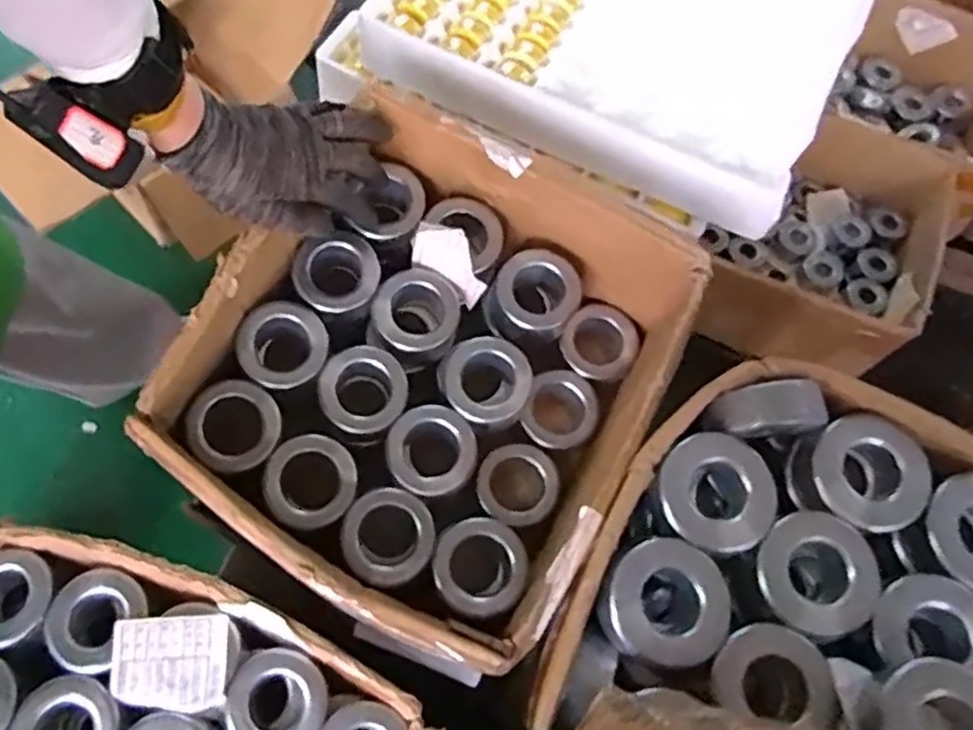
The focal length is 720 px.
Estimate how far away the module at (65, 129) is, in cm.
40.9
